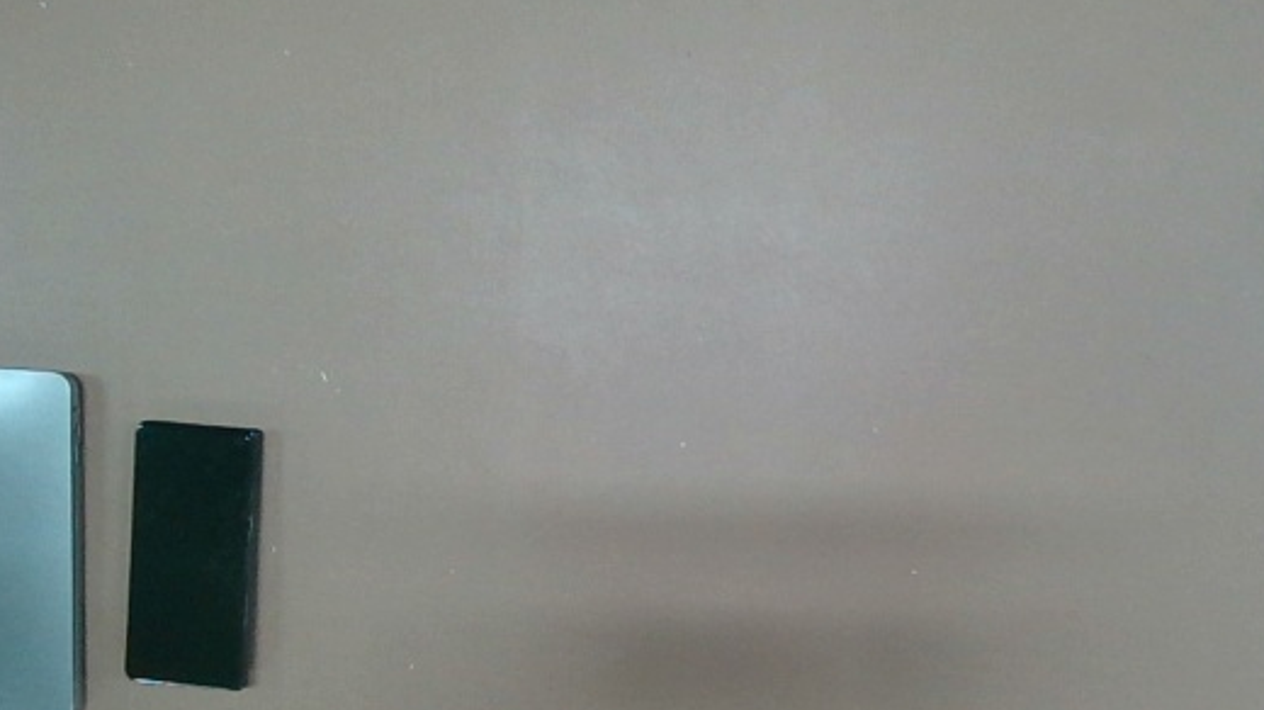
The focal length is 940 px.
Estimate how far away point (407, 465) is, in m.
0.557
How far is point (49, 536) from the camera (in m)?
0.553
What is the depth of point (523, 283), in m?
0.546
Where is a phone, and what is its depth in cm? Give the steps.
Position in the image: (198, 558)
Endpoints: (189, 685), (200, 427)
Apparent size = √((200 - 189)² + (685 - 427)²) = 258 px
Real size ≈ 15.5 cm
Distance from the camera = focal length × real size / apparent size = 940 × 15.5 / 258 = 56.5 cm
